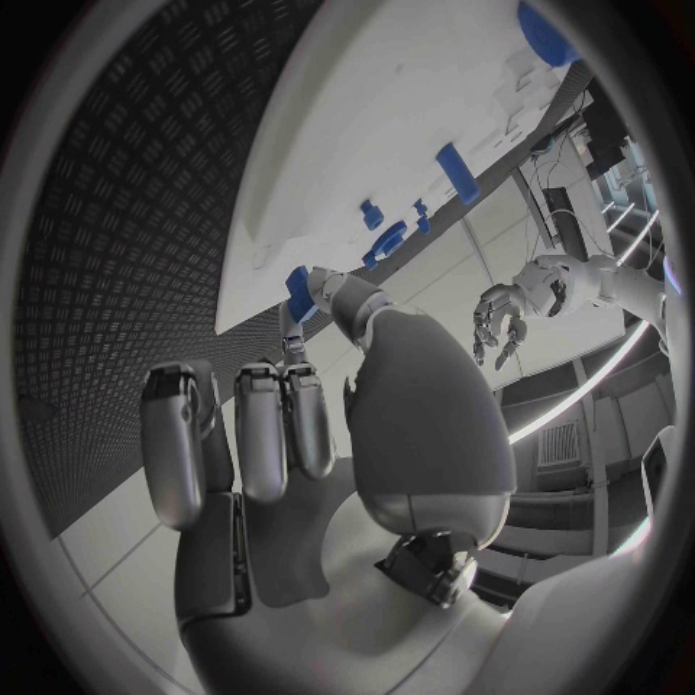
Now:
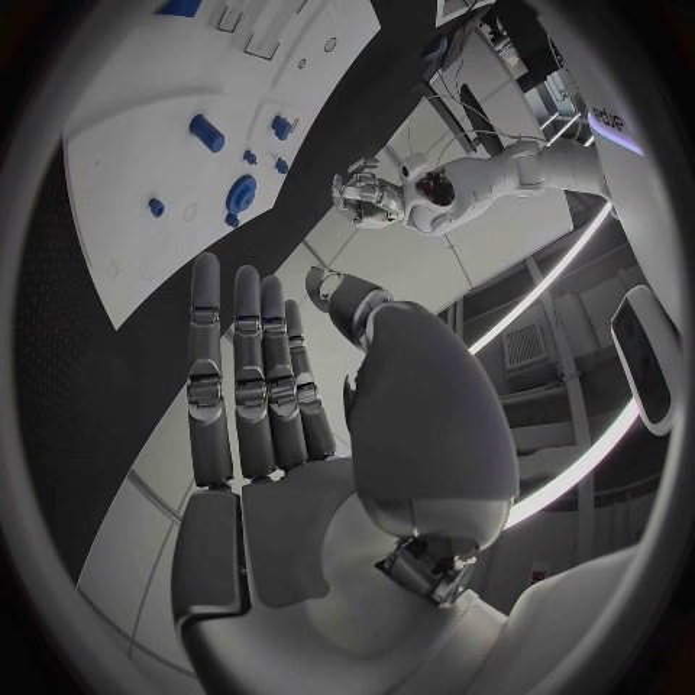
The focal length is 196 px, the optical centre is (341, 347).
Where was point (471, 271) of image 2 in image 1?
[524, 362]
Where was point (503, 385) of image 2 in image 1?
[530, 482]
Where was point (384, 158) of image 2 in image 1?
[460, 229]
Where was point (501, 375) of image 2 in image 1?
[531, 470]
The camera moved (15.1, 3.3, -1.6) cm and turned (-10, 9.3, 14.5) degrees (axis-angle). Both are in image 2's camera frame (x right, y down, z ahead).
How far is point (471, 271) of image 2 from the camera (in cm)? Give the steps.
In image 1: (524, 362)
Lens distortion: too large to triangulate
Estimated depth ~ 138.9 cm
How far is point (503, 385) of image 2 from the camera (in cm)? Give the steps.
In image 1: (530, 482)
Lens distortion: too large to triangulate
Estimated depth ~ 224.3 cm
